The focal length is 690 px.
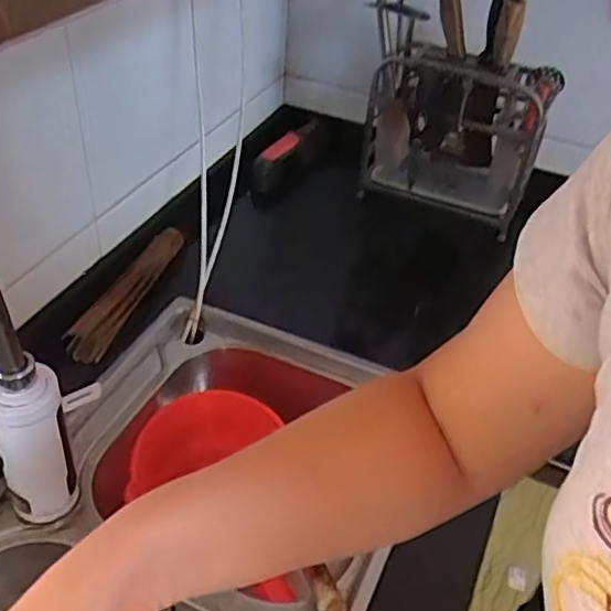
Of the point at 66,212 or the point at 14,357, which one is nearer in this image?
the point at 14,357

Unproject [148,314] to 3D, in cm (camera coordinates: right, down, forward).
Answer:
(-21.2, 1.3, 92.9)

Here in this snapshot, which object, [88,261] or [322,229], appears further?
[322,229]

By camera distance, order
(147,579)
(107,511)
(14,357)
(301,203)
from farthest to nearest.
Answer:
1. (301,203)
2. (107,511)
3. (14,357)
4. (147,579)

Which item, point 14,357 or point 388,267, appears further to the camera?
point 388,267

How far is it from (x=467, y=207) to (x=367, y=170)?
181mm

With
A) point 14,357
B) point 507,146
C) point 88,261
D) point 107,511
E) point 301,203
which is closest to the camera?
point 14,357

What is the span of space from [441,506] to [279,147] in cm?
88.2

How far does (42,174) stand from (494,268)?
0.72 metres

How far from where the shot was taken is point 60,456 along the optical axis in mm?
647

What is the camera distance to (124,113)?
32.79 inches

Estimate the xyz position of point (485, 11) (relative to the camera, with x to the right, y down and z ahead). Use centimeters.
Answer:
(25.4, -41.5, 98.3)

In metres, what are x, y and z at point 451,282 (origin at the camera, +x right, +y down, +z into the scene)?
(0.251, -0.039, 1.193)

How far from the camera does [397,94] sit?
1.06m

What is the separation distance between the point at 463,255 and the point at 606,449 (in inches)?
35.74

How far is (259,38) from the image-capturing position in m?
1.09

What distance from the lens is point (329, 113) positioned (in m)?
1.23

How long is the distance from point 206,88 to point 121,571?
79.8cm

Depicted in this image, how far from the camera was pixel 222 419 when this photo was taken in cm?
95.2

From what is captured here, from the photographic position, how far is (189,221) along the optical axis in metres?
1.06

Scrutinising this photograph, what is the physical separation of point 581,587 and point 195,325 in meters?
0.72

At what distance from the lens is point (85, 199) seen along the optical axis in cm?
84.4

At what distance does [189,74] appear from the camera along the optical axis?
921 millimetres
